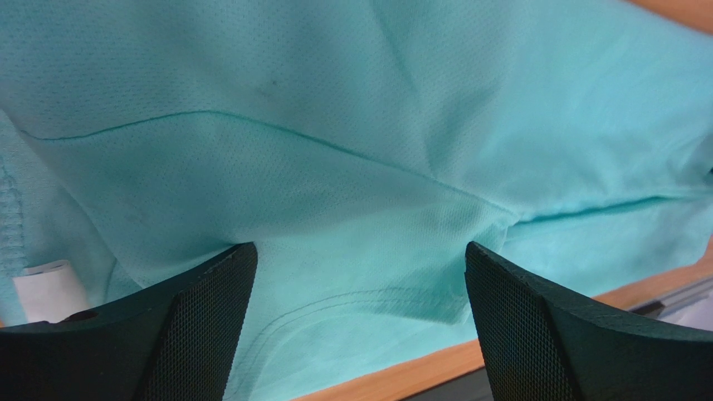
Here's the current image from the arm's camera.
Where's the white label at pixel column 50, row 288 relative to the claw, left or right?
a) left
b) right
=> a)
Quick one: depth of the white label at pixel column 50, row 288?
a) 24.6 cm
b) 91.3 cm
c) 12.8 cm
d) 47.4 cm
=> c)
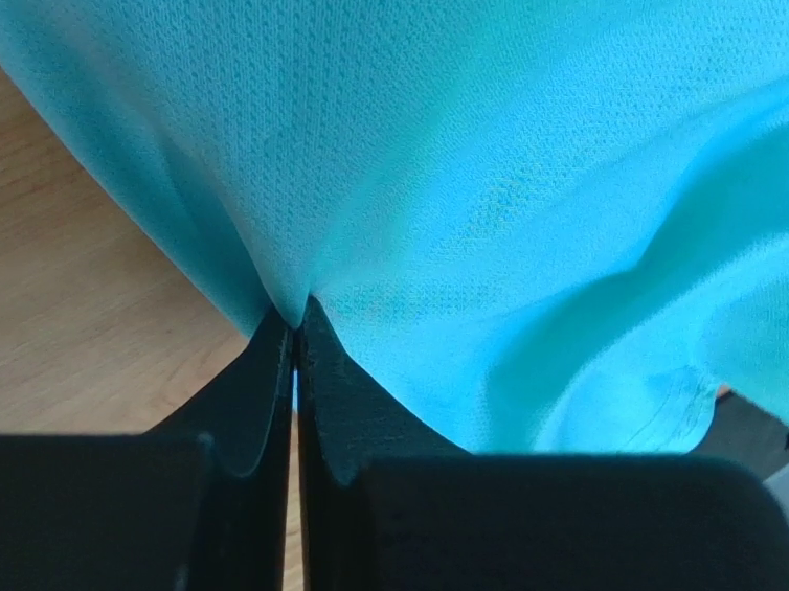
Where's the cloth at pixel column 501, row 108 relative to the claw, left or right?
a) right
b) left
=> a)
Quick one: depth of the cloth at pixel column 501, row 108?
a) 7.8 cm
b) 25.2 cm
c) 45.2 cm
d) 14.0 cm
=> d)
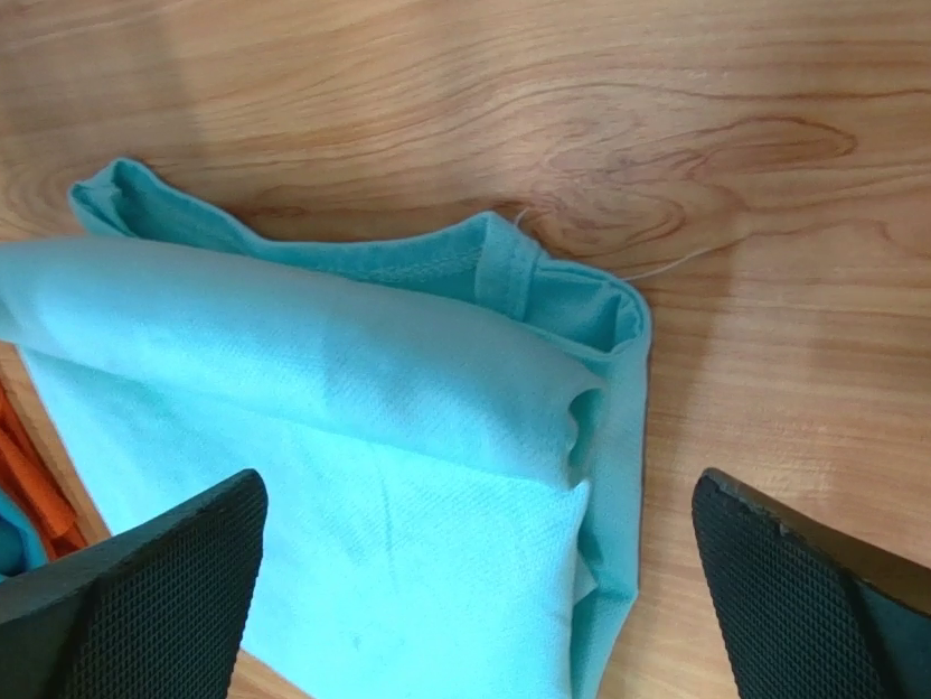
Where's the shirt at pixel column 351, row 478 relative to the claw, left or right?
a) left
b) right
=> a)
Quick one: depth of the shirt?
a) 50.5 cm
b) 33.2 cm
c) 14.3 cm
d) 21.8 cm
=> d)
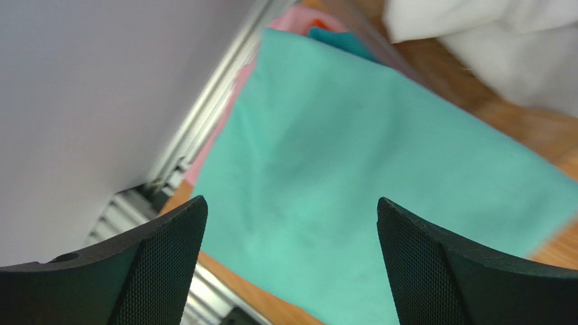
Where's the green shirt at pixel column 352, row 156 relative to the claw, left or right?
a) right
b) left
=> a)
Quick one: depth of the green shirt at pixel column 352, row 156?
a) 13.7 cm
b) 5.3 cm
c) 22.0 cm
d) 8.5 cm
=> c)
